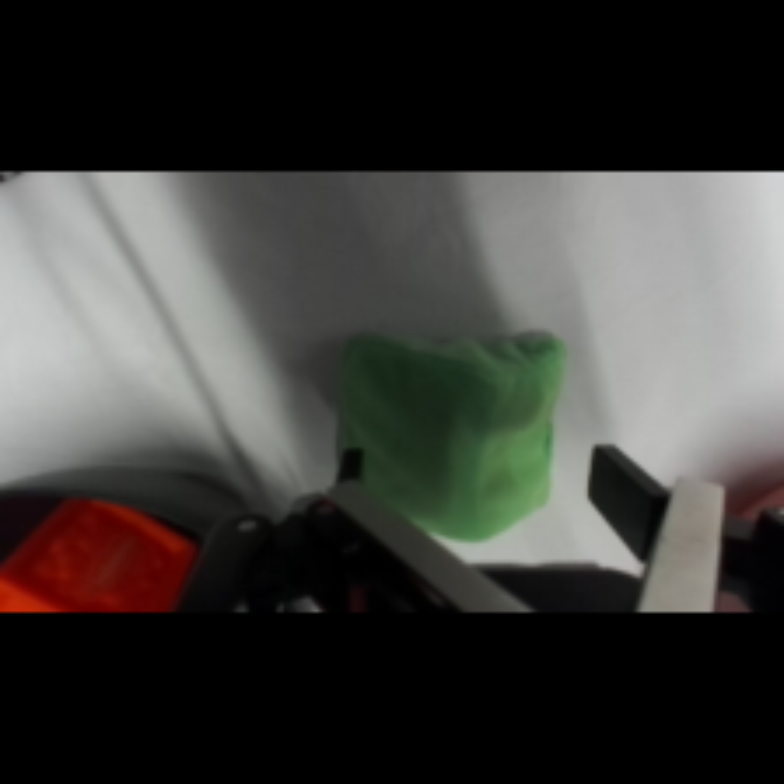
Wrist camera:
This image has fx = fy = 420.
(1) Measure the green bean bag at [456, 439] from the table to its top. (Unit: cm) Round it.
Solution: As it sits, the green bean bag at [456, 439] is 5 centimeters tall.
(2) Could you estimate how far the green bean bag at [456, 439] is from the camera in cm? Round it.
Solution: Along the camera's viewing axis, the green bean bag at [456, 439] is 15 centimeters out.
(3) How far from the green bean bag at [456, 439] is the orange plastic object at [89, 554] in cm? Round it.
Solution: From the orange plastic object at [89, 554] to the green bean bag at [456, 439] it is 14 centimeters.
